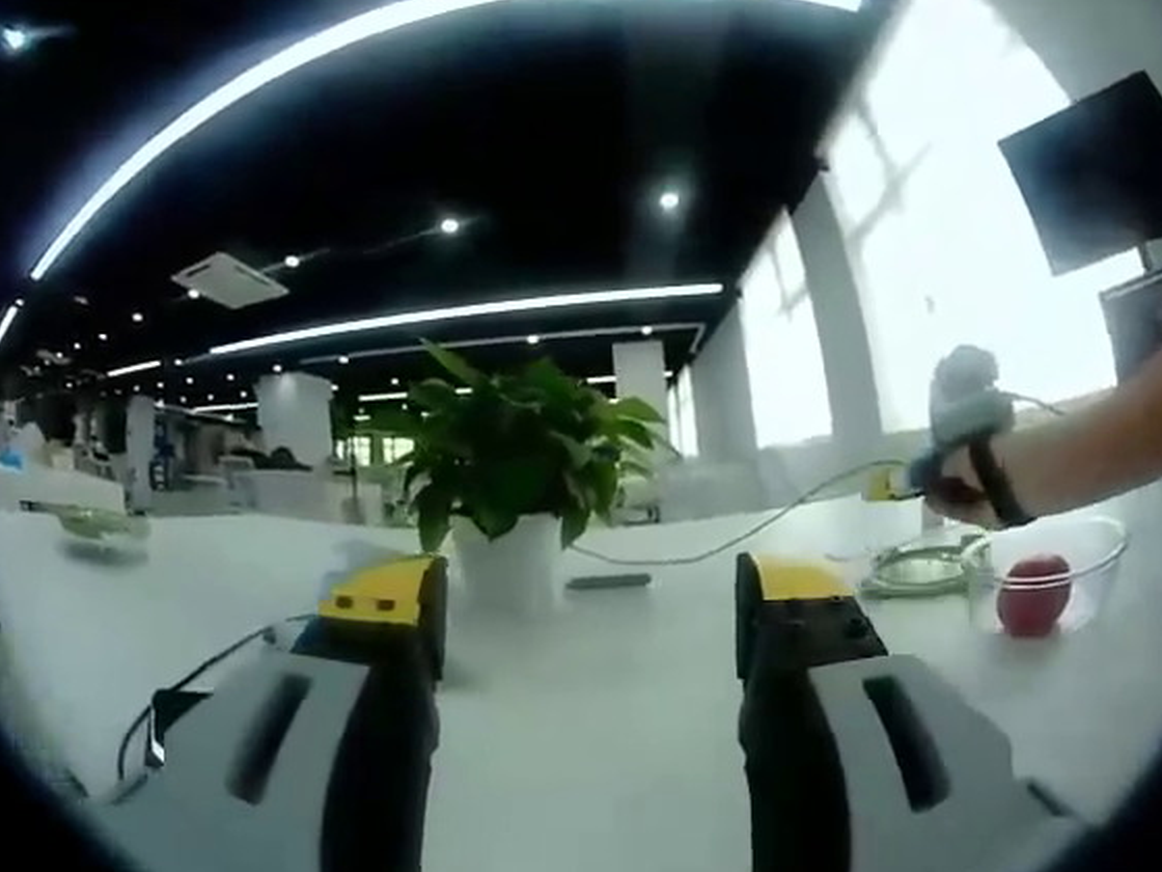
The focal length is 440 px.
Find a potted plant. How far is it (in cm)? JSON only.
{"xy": [521, 453], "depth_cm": 43.5}
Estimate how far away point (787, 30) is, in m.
1.647
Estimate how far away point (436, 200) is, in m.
2.970
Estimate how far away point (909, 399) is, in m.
1.799
